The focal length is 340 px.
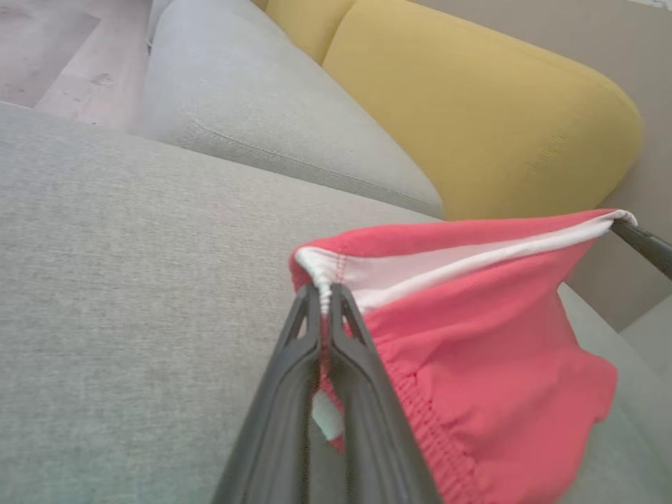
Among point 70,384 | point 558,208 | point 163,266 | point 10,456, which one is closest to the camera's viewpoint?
point 10,456

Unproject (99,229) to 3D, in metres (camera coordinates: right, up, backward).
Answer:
(-0.120, 0.012, -0.167)

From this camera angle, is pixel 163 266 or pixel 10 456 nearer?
pixel 10 456

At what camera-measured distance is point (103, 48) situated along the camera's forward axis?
1.393 meters

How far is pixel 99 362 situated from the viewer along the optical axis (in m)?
0.120

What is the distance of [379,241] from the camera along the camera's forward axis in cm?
12.6

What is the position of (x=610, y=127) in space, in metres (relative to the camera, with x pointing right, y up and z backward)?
(0.509, 0.232, -0.642)

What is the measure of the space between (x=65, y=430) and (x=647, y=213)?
992 millimetres

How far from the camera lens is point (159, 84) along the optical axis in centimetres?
56.9

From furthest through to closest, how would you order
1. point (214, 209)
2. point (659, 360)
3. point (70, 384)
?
point (659, 360) > point (214, 209) > point (70, 384)

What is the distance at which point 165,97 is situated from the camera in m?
0.511

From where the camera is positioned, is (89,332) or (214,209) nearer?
(89,332)

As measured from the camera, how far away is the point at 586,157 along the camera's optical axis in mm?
660

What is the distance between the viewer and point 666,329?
2.804 feet

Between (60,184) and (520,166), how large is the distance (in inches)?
28.33

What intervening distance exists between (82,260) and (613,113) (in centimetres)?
83.1

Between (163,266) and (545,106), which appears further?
(545,106)

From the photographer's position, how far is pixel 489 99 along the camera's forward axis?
745mm

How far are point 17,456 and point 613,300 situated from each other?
986mm

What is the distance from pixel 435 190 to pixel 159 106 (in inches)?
21.46

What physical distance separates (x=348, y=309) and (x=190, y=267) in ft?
0.380

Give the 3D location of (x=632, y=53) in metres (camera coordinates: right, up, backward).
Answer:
(0.690, 0.463, -0.800)

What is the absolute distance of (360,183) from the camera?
22.74 inches
